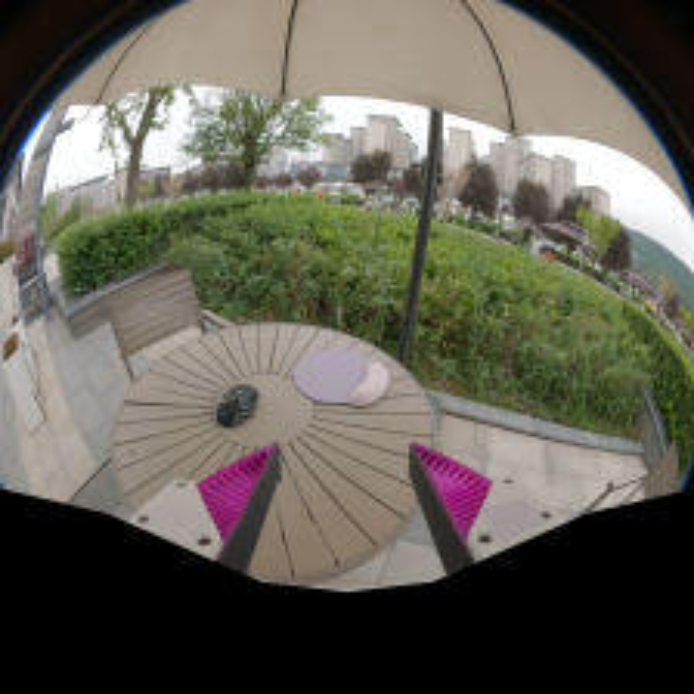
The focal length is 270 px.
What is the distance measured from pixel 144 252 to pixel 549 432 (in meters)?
4.64

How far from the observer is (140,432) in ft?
1.52

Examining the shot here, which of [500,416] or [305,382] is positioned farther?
[500,416]

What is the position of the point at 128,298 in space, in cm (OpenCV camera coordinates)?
(-99.9, -21.4, 91.4)

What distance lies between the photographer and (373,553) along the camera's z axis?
1.126 feet

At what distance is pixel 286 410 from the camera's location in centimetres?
60.7

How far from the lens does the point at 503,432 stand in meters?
1.58

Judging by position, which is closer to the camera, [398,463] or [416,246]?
[398,463]

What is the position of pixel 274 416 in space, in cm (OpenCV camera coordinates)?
(-16.5, 16.0, 58.5)

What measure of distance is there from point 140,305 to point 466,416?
202.2 centimetres

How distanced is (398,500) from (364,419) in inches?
8.43

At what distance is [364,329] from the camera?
2.03 meters

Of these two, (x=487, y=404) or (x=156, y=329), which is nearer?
(x=156, y=329)

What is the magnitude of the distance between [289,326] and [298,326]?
3.3 cm

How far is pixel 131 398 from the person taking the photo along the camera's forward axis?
1.765ft

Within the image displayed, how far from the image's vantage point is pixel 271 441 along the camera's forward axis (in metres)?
0.53

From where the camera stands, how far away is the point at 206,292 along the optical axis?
8.199 feet
